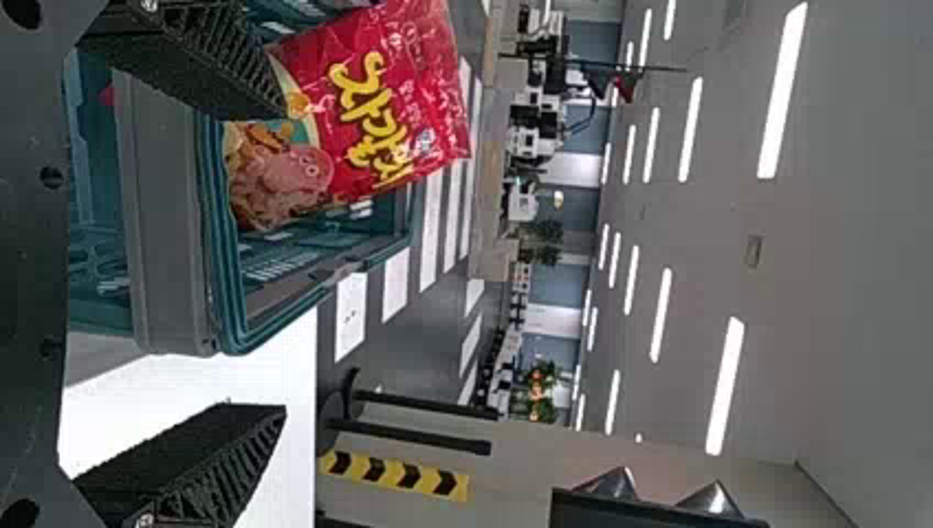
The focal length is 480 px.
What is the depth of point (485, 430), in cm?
298.4
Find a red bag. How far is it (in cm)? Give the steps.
Pixel: (375, 133)
Opposite edges: (315, 30), (368, 193)
Size in pixels = sqrt((368 - 315)^2 + (193 - 30)^2) = 171 px
Physical size: about 14.1 cm
Distance = focal length * physical size / size in pixels = 480 * 14.1 / 171 = 39.6 cm
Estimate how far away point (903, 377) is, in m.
2.148
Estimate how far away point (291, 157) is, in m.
0.366
